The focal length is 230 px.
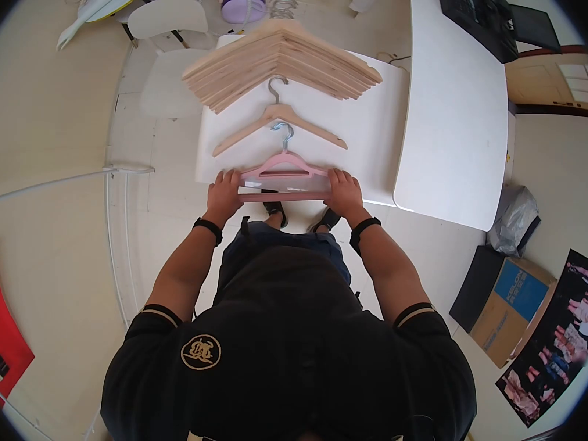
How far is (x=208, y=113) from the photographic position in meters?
0.586

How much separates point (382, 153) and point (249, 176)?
1.418 ft

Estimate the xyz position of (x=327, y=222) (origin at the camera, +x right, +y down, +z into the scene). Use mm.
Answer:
(194, 10, 1289)

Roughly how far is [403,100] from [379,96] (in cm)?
12.9

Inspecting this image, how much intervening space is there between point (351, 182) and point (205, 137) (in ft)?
1.444

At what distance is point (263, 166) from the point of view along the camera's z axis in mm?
590

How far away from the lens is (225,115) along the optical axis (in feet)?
1.896

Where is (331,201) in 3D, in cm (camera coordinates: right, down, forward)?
(10.4, -5.2, 62.6)

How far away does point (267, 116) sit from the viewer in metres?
0.555

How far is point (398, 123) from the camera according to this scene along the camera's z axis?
2.201 ft

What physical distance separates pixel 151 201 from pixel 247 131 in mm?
1056

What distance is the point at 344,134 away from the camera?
62.6cm

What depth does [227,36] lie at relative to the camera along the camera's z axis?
0.531 m

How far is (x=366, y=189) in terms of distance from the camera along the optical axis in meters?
0.711

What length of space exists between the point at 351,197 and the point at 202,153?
444 millimetres

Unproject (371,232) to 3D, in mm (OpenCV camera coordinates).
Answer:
(166, 25, 461)

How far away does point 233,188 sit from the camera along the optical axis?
548 millimetres
